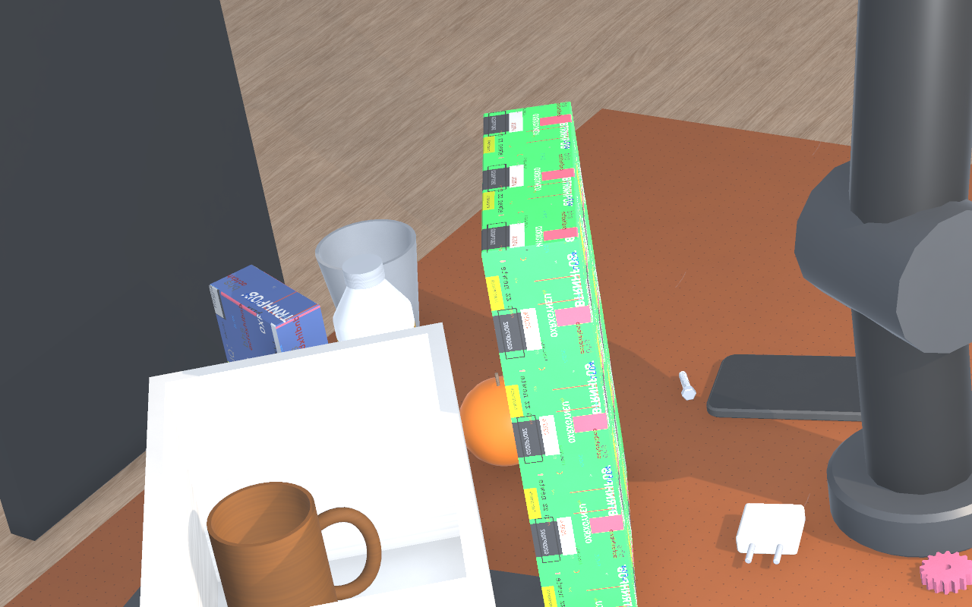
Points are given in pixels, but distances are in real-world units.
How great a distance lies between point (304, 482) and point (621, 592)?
0.789 ft

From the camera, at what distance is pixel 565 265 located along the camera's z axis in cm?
143.2

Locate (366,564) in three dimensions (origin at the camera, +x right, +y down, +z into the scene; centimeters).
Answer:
(-8.0, 17.4, 159.8)

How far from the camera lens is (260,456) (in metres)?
1.632

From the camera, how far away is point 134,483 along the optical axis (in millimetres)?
3461

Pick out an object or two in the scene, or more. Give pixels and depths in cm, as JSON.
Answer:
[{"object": "mug", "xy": [285, 558], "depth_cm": 153.6}, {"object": "charger", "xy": [770, 529], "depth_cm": 161.2}]

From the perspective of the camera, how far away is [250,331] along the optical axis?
164.4cm

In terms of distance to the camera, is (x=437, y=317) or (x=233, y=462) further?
(x=437, y=317)

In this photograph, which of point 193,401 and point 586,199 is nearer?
point 193,401

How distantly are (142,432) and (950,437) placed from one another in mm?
2109

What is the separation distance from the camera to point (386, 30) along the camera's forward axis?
4.743 m

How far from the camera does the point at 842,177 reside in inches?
60.64

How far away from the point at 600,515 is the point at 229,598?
0.824 ft

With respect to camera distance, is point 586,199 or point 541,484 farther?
point 586,199

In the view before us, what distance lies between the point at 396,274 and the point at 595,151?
1.188ft

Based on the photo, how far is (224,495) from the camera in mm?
1644

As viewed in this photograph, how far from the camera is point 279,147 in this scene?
435.7 cm

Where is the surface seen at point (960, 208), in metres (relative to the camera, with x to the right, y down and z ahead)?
(0.293, -0.059, 1.479)
